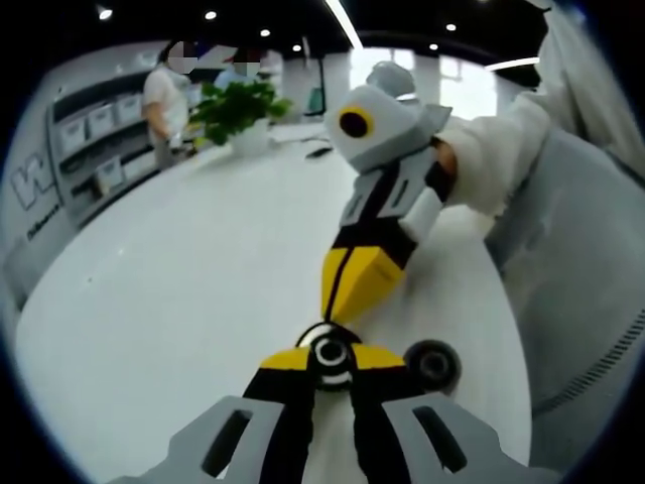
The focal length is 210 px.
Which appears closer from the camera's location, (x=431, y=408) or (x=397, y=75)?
(x=431, y=408)

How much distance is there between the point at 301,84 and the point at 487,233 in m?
5.109

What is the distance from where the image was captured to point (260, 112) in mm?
568

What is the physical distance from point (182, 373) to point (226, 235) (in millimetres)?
190

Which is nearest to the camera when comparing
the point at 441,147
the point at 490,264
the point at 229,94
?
the point at 441,147

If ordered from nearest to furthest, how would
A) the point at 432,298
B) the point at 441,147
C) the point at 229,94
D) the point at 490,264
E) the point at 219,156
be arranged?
the point at 441,147
the point at 432,298
the point at 490,264
the point at 229,94
the point at 219,156

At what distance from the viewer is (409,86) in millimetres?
118

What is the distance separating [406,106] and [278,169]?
420 millimetres

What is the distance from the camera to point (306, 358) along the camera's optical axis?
0.096 metres

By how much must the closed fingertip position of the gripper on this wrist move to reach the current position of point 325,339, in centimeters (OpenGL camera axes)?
(-0.5, 0.2, -0.8)

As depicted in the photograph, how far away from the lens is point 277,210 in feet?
1.027

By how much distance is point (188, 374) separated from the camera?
0.117m

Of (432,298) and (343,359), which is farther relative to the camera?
(432,298)

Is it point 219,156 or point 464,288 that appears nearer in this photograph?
point 464,288

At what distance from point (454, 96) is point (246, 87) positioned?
5031 mm

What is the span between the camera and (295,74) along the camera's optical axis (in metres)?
3.640

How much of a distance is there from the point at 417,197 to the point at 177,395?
8.50 inches

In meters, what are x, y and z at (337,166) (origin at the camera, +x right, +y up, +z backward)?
(0.024, 0.187, -0.475)

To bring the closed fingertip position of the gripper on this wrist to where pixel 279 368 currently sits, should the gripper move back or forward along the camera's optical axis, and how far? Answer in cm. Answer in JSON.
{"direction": "back", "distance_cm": 3.4}

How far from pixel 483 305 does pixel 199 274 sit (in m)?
0.291

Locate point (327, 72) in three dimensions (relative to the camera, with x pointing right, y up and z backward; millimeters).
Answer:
(4, 3998, -3704)

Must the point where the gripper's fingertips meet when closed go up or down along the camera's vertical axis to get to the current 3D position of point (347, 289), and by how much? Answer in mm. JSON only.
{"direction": "up", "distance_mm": 35}

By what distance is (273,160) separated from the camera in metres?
0.575

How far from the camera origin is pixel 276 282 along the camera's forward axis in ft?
0.639

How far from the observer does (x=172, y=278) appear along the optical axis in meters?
0.202

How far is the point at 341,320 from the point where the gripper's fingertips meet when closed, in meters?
0.018

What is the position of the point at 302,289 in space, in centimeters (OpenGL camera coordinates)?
(-2.1, -3.8, -18.7)
